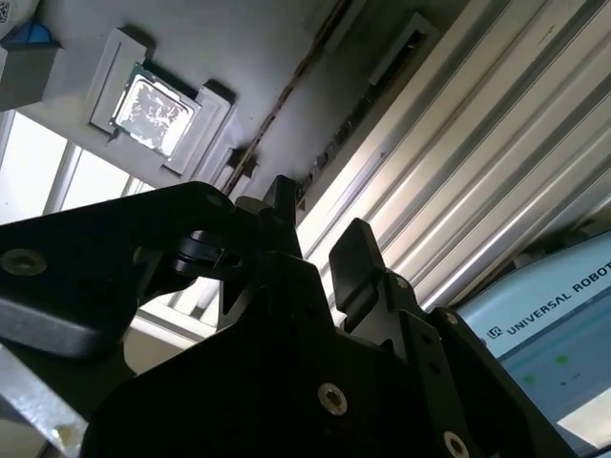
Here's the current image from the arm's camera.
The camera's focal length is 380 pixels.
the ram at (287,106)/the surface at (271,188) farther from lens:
the ram at (287,106)
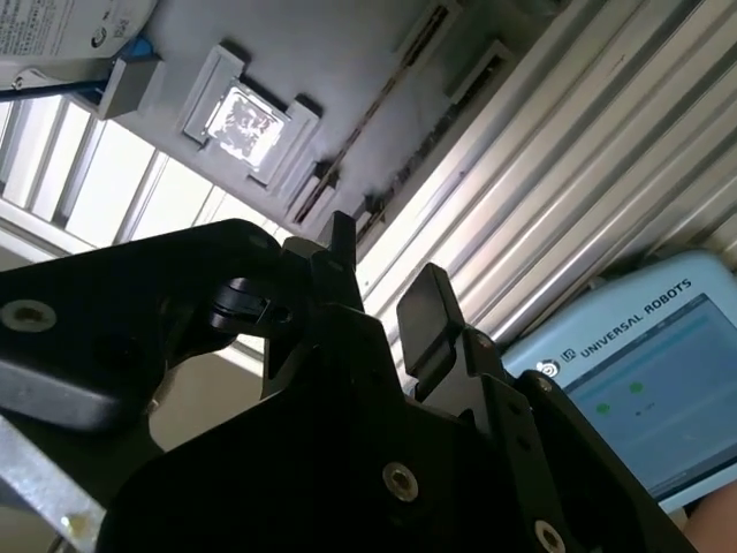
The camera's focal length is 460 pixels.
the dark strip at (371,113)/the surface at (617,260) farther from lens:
the surface at (617,260)
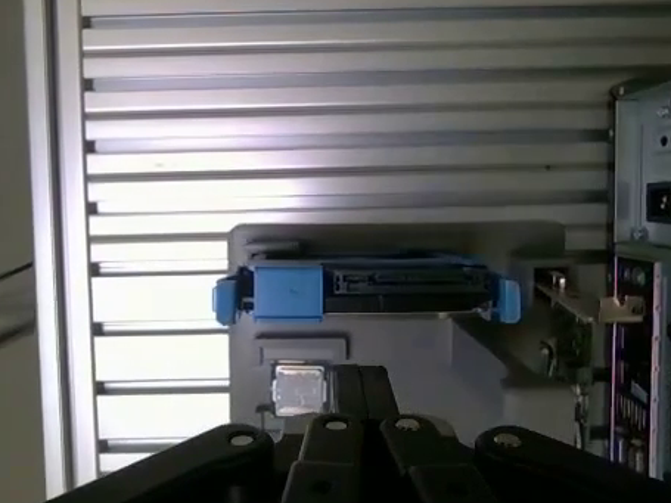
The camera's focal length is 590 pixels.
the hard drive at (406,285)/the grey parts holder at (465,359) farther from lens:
the grey parts holder
